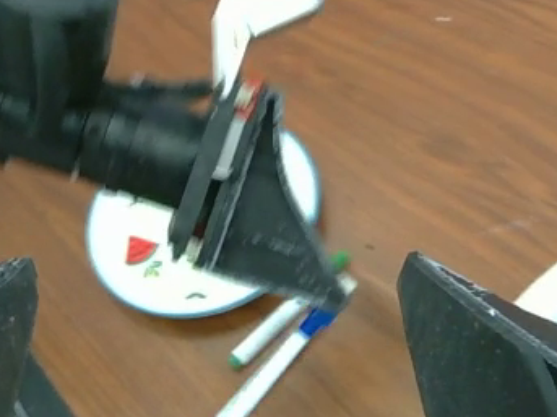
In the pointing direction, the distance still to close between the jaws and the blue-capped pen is 10 cm.
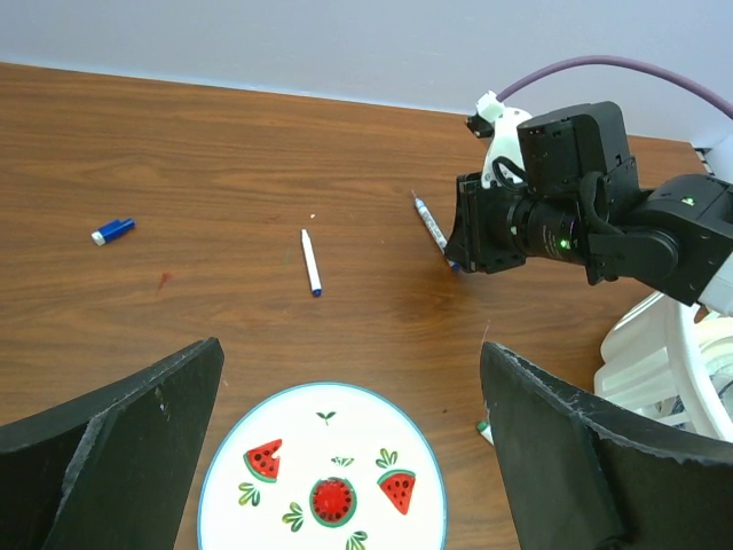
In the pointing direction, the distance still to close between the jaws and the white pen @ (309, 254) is 27 cm.
